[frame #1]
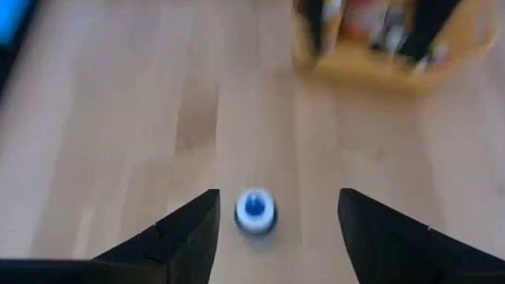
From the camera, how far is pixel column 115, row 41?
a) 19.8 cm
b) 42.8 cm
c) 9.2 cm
b
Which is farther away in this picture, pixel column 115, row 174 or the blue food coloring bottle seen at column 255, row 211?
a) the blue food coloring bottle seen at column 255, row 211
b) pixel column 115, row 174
b
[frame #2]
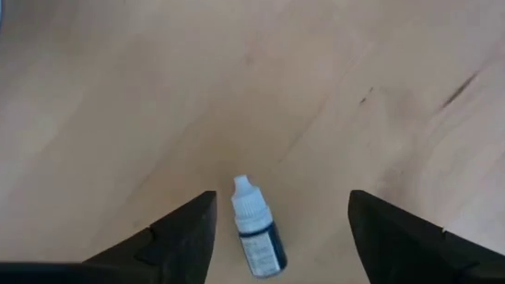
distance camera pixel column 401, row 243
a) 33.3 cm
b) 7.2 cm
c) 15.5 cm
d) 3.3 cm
b
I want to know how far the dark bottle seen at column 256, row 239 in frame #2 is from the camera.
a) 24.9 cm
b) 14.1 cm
b
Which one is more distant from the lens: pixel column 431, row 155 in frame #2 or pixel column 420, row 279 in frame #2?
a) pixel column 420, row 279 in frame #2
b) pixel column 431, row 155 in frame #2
b
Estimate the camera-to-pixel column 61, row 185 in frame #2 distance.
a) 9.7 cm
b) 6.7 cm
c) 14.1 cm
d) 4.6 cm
c
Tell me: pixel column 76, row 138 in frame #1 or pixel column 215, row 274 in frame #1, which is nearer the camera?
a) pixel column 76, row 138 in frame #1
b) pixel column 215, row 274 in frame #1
b
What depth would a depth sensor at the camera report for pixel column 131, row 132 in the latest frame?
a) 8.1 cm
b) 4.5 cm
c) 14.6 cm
c
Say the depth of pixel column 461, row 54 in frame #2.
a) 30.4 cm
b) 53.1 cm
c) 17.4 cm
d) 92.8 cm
c
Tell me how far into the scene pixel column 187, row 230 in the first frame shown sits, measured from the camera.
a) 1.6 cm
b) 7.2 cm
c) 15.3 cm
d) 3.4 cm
b
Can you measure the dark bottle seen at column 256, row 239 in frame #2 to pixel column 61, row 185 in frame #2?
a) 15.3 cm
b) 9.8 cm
b
